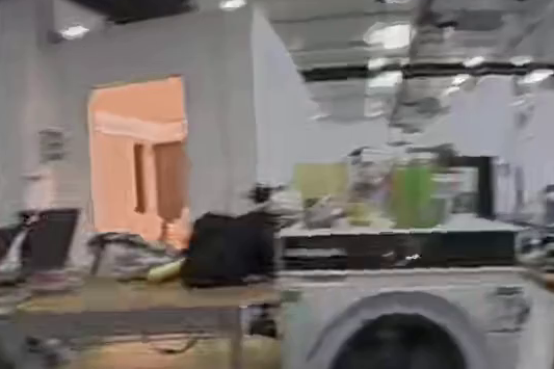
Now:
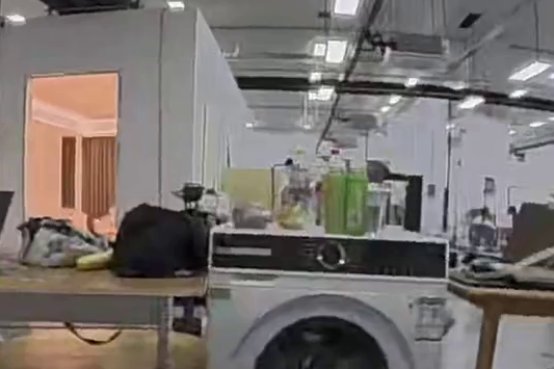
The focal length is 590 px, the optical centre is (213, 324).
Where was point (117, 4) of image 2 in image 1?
[173, 9]
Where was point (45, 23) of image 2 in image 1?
[103, 34]
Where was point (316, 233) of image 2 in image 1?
[384, 229]
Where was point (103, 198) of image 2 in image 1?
[176, 202]
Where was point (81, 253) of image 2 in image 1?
[151, 265]
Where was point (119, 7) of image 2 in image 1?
[175, 12]
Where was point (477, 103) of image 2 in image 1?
[543, 76]
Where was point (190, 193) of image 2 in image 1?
[260, 194]
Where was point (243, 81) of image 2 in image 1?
[307, 74]
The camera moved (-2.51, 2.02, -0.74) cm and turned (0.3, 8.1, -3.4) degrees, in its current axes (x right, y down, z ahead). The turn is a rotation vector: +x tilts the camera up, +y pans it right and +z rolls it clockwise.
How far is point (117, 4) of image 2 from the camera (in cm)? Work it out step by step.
Match in image 1: (173, 9)
Lens distortion: too large to triangulate
Depth by eye: about 590.3 cm
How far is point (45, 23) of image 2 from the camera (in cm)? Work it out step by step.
Match in image 1: (103, 34)
Lens distortion: too large to triangulate
Depth by eye: about 595.7 cm
